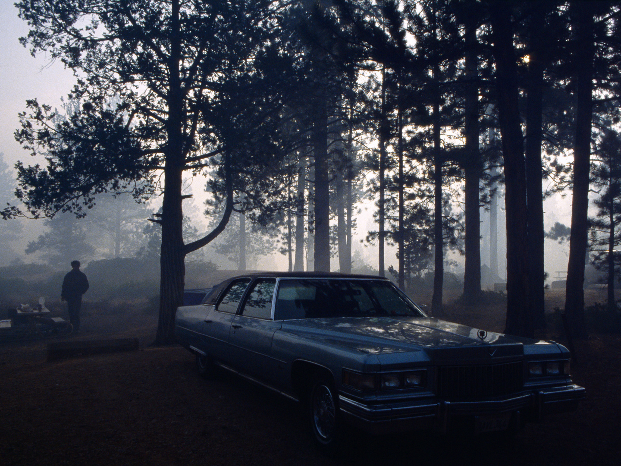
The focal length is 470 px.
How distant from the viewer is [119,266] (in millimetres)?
37911

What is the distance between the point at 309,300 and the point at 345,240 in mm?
31582

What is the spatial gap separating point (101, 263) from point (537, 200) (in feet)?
117

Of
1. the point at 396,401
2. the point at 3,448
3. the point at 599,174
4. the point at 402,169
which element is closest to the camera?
the point at 396,401

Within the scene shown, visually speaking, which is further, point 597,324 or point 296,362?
point 597,324

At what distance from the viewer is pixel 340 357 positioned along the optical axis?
12.5 feet

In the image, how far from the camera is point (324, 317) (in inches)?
202

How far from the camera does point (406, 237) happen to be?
21252 mm

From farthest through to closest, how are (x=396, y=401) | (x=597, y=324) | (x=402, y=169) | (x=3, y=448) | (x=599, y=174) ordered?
(x=402, y=169) > (x=599, y=174) > (x=597, y=324) > (x=3, y=448) > (x=396, y=401)

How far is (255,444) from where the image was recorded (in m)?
4.45

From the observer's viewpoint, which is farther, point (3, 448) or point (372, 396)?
point (3, 448)

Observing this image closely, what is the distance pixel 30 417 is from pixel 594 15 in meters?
10.1

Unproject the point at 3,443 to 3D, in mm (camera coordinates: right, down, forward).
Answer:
(-2887, 1977, 4495)

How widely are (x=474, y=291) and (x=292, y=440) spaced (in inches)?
565

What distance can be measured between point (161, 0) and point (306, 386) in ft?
36.5

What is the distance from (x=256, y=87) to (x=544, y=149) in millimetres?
13767

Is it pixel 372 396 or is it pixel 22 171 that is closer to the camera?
pixel 372 396

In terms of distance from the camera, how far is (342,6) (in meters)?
9.42

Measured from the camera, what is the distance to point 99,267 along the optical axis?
38.6 m

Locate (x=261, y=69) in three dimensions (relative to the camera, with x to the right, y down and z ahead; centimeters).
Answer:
(-127, -421, 1225)

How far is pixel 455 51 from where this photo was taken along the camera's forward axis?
8915 mm

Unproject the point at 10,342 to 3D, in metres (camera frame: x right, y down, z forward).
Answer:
(-9.10, 3.33, 14.51)

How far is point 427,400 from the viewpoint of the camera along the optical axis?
142 inches
